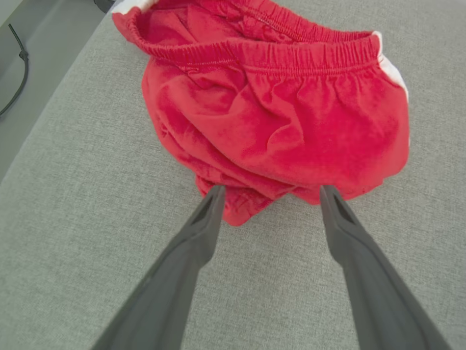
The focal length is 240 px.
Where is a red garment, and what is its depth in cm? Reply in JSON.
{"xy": [273, 90], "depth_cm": 13.8}
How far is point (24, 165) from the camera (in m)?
0.166
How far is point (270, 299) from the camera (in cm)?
15.2
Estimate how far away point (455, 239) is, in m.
0.168
